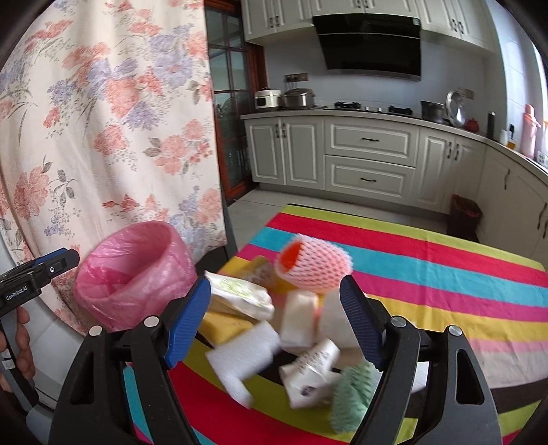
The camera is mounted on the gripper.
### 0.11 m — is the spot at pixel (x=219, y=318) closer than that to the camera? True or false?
false

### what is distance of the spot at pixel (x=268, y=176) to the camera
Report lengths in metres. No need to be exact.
2.02 m

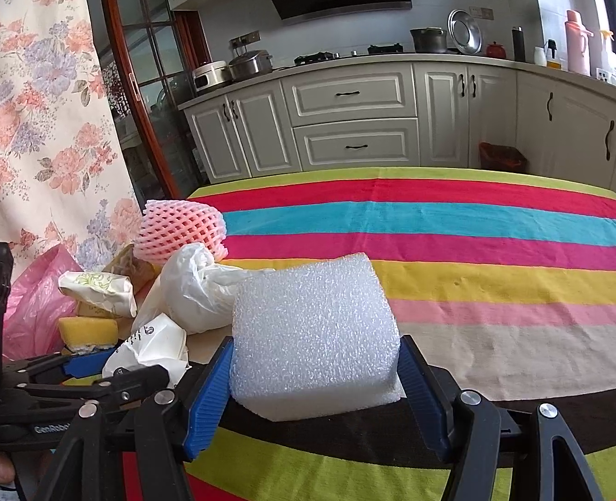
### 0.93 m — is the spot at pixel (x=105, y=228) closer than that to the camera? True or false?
true

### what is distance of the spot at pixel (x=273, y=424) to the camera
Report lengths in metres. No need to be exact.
0.16 m

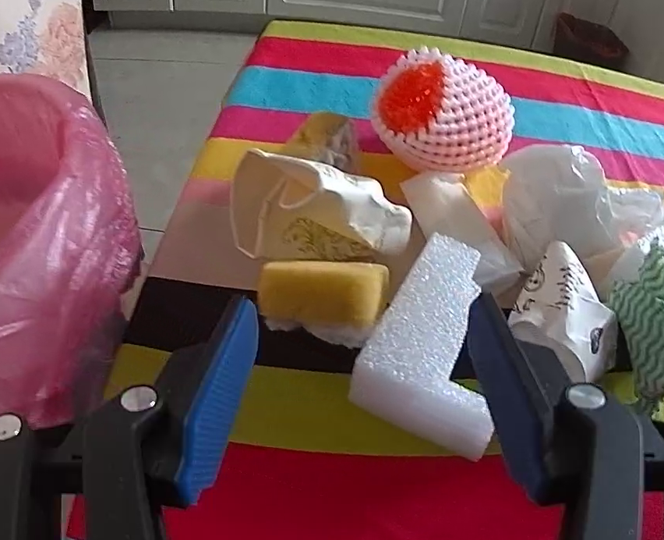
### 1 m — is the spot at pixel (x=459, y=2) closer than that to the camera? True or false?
false

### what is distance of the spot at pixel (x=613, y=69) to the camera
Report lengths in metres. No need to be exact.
1.34 m

